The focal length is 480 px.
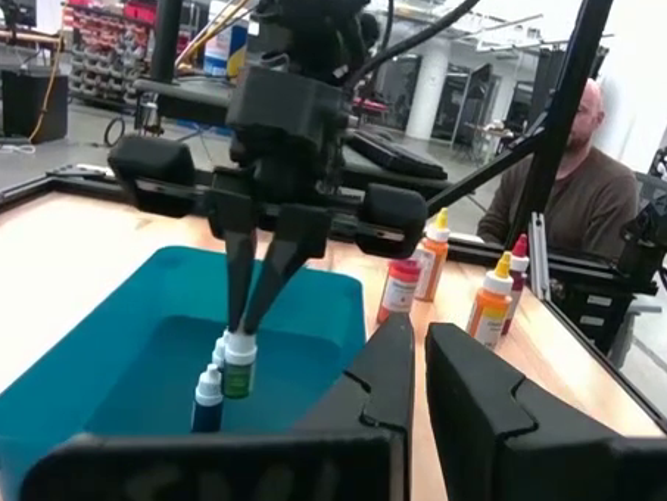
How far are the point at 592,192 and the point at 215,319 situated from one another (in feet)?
3.155

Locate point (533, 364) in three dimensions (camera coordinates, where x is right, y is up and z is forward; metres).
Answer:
(0.221, -0.126, 0.504)

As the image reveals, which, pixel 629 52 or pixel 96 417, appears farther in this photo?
pixel 629 52

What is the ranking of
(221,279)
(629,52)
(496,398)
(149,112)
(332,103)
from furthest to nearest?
(629,52), (149,112), (221,279), (332,103), (496,398)

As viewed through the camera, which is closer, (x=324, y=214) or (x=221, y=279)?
(x=324, y=214)

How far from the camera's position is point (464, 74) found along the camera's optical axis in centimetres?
425.0

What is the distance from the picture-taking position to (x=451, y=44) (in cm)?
421.6

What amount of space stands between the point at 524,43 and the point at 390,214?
4576 millimetres

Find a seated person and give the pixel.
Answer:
(570, 176)

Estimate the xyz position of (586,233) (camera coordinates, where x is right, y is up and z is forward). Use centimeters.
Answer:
(60.9, 4.1, 108.8)

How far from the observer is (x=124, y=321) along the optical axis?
1.276ft

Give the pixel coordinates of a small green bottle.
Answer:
[237, 370]

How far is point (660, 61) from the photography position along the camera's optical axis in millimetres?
3666

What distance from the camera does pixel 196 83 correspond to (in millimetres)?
1289

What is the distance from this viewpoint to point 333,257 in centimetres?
73.5

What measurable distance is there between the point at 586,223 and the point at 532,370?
740 millimetres

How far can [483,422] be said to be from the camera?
0.063 meters

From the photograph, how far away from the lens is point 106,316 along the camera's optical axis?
35.9 centimetres

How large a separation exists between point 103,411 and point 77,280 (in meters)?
0.222
